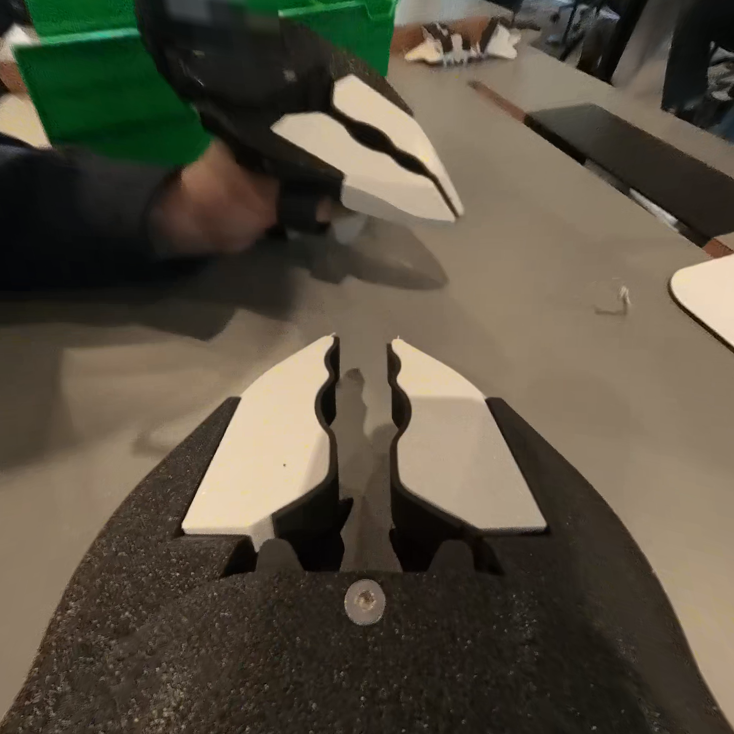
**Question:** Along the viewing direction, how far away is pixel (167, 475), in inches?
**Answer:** 2.8 in, roughly.

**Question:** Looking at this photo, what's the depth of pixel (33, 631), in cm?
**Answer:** Estimated at 12.9 cm.

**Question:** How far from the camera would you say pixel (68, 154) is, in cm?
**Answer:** I'd say 21.3 cm.

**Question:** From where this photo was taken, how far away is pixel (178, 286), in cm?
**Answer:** 24.0 cm or so.

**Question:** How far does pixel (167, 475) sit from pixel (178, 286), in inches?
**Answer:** They're about 8.2 in apart.

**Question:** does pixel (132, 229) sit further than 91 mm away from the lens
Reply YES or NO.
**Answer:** YES.

